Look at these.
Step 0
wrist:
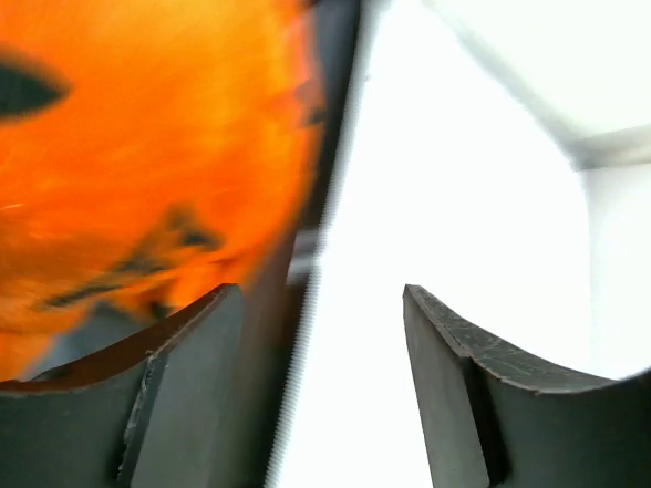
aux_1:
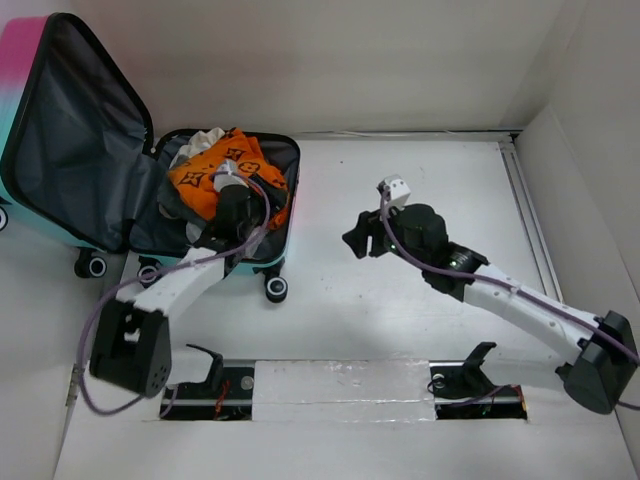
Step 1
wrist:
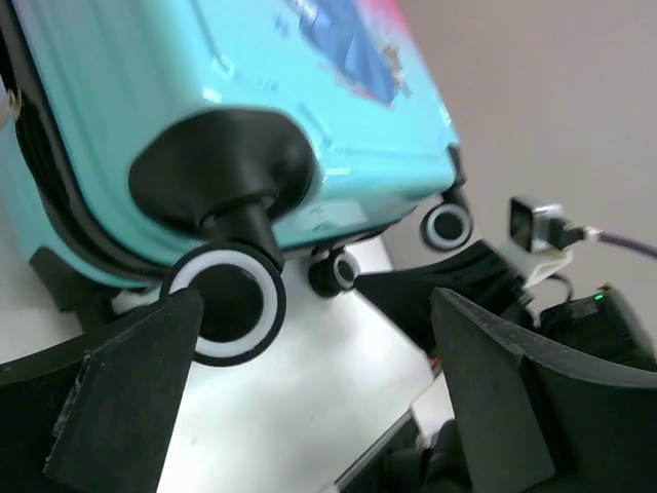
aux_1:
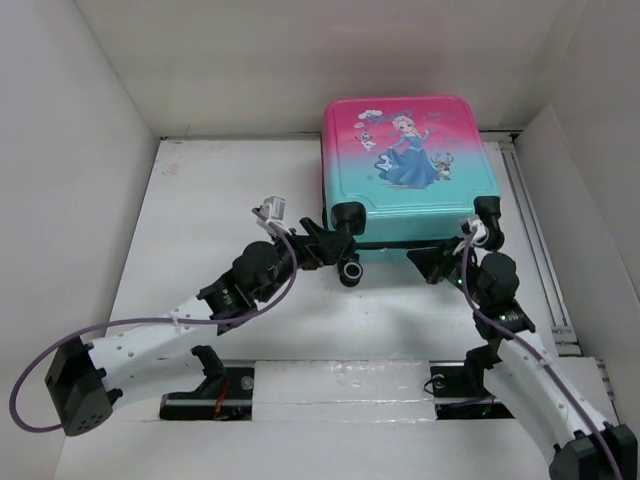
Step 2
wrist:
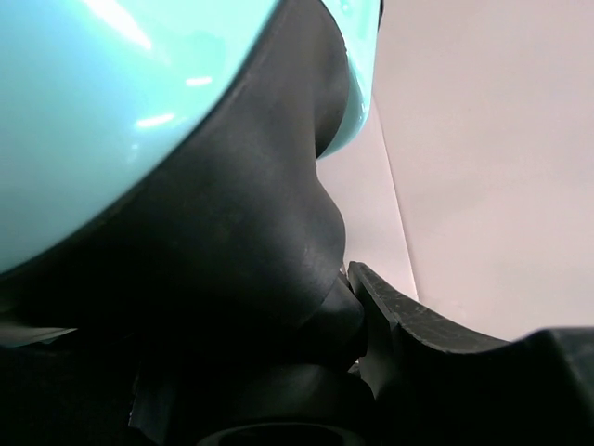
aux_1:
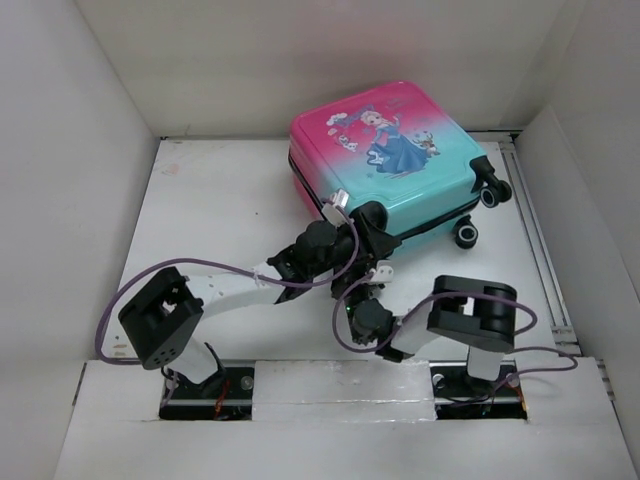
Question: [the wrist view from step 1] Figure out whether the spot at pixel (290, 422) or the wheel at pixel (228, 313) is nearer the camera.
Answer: Going with the wheel at pixel (228, 313).

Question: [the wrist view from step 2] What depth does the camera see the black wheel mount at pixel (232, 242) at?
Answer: Roughly 0.071 m from the viewpoint.

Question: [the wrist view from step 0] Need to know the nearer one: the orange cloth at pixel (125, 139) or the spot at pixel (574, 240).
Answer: I'd say the orange cloth at pixel (125, 139).

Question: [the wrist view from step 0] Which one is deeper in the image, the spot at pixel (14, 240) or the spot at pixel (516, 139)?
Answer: The spot at pixel (516, 139) is farther.

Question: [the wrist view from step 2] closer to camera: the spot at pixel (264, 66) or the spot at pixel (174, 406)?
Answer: The spot at pixel (264, 66) is closest.

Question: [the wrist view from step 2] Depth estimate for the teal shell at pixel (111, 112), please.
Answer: 0.055 m, roughly.

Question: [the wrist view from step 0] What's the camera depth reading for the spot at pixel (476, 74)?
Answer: 0.592 m, roughly.

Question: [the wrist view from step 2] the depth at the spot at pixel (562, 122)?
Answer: Roughly 0.504 m.

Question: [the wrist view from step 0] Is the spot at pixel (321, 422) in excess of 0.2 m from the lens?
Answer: yes

